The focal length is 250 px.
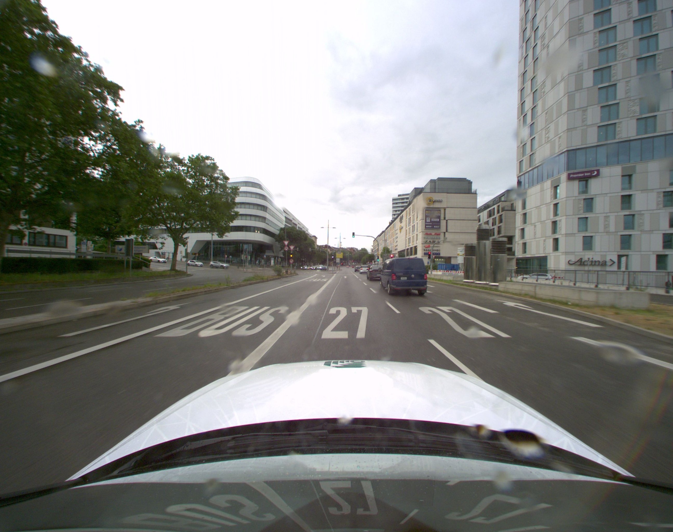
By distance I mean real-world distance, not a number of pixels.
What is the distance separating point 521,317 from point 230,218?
41443 millimetres

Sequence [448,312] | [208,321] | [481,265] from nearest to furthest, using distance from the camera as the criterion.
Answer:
[208,321], [448,312], [481,265]

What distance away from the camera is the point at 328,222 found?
7256 cm

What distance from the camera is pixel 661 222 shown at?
34.9m

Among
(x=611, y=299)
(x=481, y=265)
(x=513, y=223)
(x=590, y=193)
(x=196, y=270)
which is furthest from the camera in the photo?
(x=513, y=223)

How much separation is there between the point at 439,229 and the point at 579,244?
30005mm

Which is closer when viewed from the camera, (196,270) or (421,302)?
(421,302)

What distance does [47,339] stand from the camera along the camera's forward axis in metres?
5.29

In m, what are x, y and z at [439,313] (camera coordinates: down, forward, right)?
(1.53, 7.87, 3.06)

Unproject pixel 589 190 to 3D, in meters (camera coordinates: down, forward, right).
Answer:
(-11.15, 38.62, 38.10)

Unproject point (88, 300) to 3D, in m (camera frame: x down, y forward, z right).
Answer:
(1.68, 11.81, -11.85)

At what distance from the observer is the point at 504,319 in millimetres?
7003

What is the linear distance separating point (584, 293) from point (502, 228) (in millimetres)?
70251

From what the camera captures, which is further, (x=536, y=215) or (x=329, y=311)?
(x=536, y=215)

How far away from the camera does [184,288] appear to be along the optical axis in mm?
13994

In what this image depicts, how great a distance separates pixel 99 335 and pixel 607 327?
1162cm

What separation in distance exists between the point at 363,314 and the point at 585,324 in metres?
5.67

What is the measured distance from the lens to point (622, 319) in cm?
635

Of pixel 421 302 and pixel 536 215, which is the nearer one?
pixel 421 302

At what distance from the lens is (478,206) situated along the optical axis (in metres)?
66.9

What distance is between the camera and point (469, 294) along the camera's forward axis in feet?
42.5

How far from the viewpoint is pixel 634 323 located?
6078mm

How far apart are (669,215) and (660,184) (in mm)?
4384
